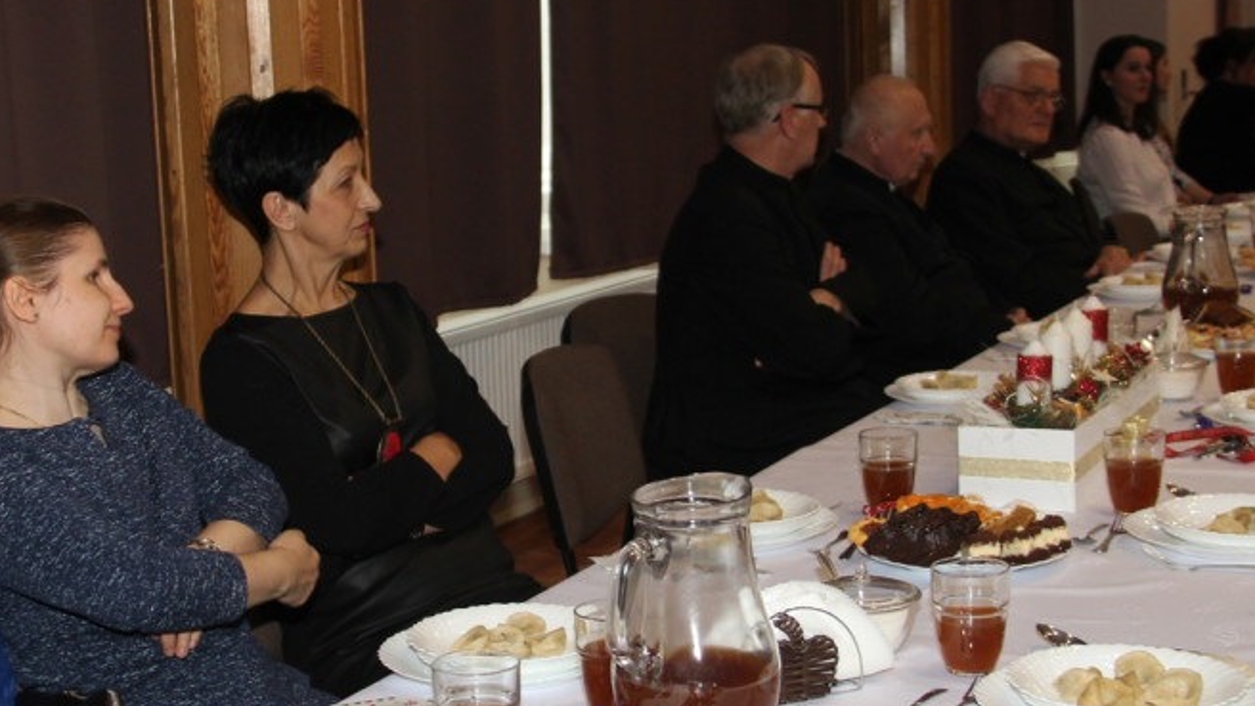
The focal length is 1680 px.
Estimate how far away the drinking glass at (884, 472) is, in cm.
217.0
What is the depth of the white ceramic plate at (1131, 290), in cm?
400.8
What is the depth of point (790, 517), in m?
2.127
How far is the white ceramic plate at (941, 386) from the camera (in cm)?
293.8
